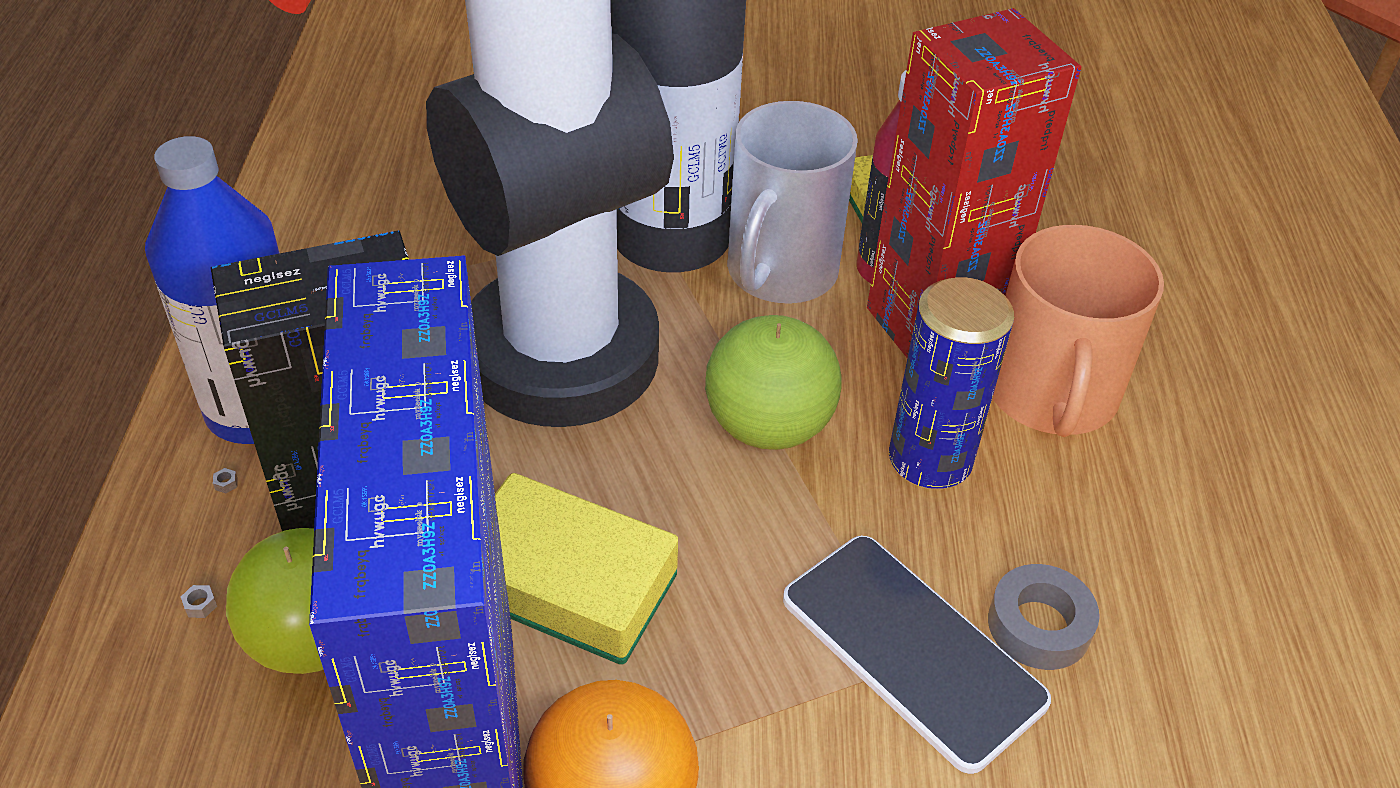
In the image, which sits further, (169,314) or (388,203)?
(388,203)

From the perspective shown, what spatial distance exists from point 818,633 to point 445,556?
0.347m

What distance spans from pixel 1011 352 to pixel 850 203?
227 mm

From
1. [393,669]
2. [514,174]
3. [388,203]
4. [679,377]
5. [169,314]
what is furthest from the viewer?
[388,203]

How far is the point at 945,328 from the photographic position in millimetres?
731

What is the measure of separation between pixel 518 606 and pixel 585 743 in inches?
5.38

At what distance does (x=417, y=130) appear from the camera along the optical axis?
1063 millimetres

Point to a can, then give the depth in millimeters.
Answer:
[949, 381], 752 millimeters

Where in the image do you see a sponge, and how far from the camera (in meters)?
(581,567), 0.731 meters

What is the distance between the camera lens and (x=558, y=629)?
73.2cm

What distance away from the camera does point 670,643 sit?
2.432 feet

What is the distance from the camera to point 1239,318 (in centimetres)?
94.2

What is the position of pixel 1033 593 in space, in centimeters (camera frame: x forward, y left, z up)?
(76.3, -19.0, -11.4)

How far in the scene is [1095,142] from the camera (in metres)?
1.081

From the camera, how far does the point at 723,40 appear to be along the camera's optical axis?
0.831m

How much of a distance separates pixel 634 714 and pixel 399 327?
225mm

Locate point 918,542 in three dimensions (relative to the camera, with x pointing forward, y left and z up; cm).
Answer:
(79.6, -13.0, -8.8)

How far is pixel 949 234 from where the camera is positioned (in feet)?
2.656

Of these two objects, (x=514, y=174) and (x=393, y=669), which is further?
(x=514, y=174)
